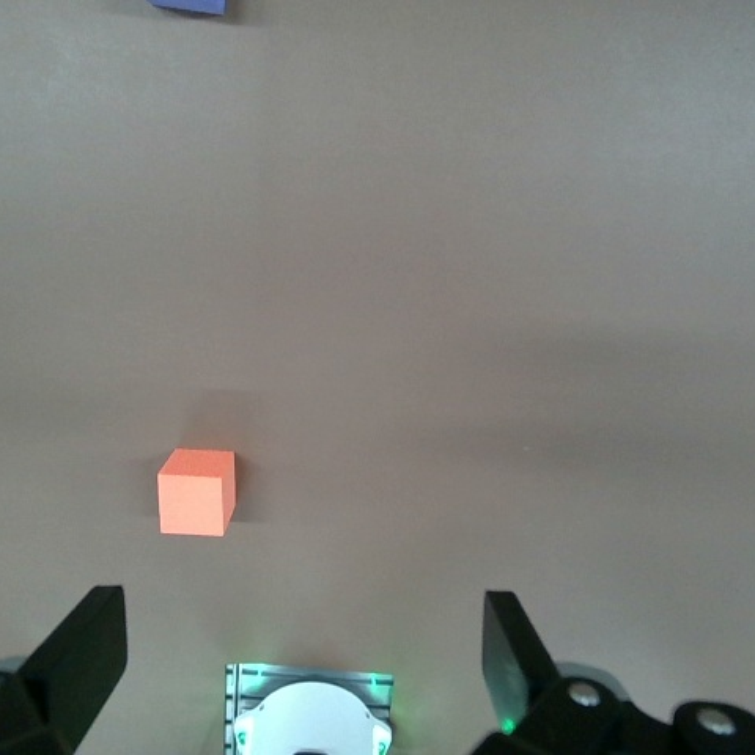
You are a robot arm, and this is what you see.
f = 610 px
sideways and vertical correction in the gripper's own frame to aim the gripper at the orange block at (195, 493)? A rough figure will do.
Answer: The gripper should go 0.13 meters to the left and 0.09 meters down.
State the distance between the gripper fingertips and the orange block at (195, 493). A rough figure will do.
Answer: Distance is 0.43 meters.
